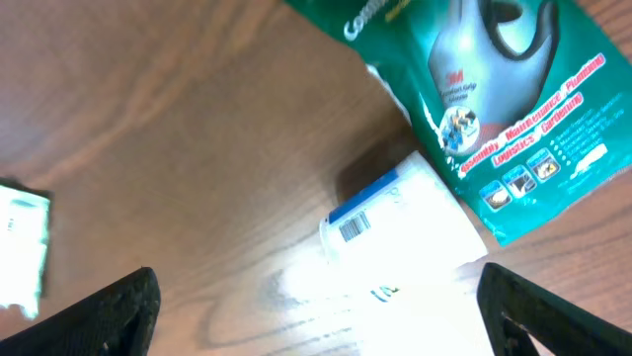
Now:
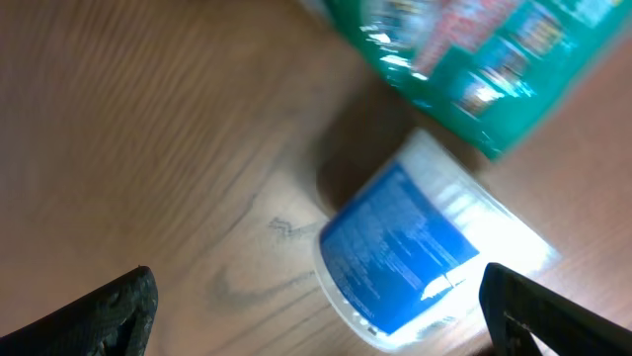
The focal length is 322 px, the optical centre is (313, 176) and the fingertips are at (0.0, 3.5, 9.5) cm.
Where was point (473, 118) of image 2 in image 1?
[492, 209]
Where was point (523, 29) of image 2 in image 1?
[535, 161]
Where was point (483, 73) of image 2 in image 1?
[504, 182]
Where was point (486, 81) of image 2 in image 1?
[505, 188]
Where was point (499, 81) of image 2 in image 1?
[513, 189]
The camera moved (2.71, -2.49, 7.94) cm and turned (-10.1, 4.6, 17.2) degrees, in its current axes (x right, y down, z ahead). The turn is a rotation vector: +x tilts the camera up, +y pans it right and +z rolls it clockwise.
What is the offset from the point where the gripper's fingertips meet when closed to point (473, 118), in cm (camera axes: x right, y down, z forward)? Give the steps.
In image 1: (492, 209)
Lens distortion: small, but the point shifts too little to triangulate reliably
Depth ≈ 15.7 cm
Right of the camera = (x − centre x) × depth ÷ focal length = (473 − 313) × 15.7 ÷ 322 = 7.8 cm
Down from the camera = (y − centre y) × depth ÷ focal length = (118 − 176) × 15.7 ÷ 322 = -2.8 cm
From the fingertips = (right, down, depth) − fingertips = (7.8, -2.8, 15.7) − (0.0, 3.5, 9.5) = (7.8, -6.3, 6.2) cm
Would the fingertips close on that exact spot? no
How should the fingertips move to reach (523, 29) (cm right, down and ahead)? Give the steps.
In image 1: (535, 161)
Lens distortion: small
Without the rotation = (535, 161) rotated by (10.1, -4.6, -17.2) degrees = (485, 45)
Parallax in x = 485 − 523 = -38 px
Pixels from centre = 485 − 313 = 172 px
Depth = (focal length × move right − pixels from centre × move ahead) ÷ parallax = (322 × 2.71 − 172 × 7.94) ÷ (-38) = (872.62 − 1365.68) ÷ (-38) = -493.06 ÷ (-38) = 13.0 cm
Right of the camera ≈ 8.6 cm
Down from the camera ≈ -6.1 cm
From the fingertips = (right, down, depth) − fingertips = (8.6, -6.1, 13.0) − (0.0, 3.5, 9.5) = (8.6, -9.6, 3.5) cm
Would the fingertips close on that exact spot? no
